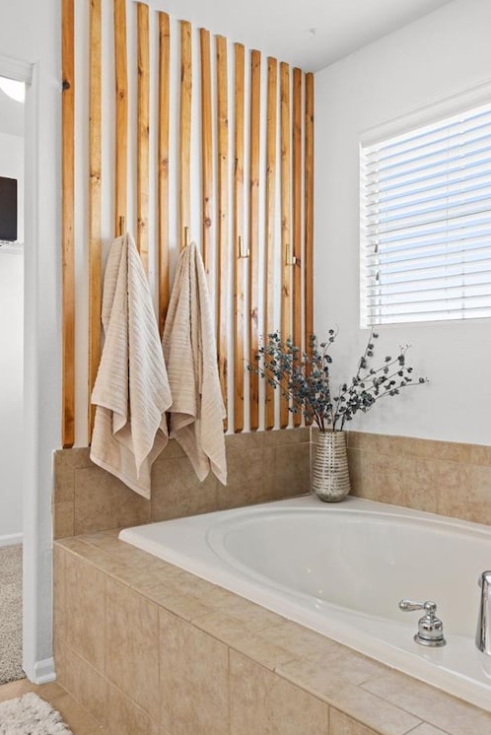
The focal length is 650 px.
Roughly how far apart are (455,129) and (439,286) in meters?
0.58

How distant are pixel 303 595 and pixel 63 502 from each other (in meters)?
1.02

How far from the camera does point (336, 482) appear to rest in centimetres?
261

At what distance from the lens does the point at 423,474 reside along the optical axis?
246cm

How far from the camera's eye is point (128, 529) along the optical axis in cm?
225

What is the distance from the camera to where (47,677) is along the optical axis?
2217 millimetres

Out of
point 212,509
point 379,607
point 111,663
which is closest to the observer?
point 111,663

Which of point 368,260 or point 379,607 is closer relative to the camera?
point 379,607

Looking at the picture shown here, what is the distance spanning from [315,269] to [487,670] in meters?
2.10

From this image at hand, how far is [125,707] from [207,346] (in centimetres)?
122

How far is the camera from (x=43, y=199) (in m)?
2.23

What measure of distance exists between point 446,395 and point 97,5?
188 cm

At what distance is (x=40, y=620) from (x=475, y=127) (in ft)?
7.54

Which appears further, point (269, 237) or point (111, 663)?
point (269, 237)

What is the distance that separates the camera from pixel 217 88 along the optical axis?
269cm

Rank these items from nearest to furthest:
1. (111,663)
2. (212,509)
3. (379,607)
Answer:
(111,663), (379,607), (212,509)

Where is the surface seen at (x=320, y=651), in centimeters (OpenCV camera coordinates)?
(16, 59, 133)

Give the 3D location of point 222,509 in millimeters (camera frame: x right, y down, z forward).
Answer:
(-93, 579, 2641)

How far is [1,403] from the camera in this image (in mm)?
4033

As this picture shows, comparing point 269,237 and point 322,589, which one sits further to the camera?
point 269,237

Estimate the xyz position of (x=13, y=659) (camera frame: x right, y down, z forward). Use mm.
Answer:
(-844, 1064, 2386)

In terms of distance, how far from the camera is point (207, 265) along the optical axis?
104 inches

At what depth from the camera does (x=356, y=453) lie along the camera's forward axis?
2.75 meters
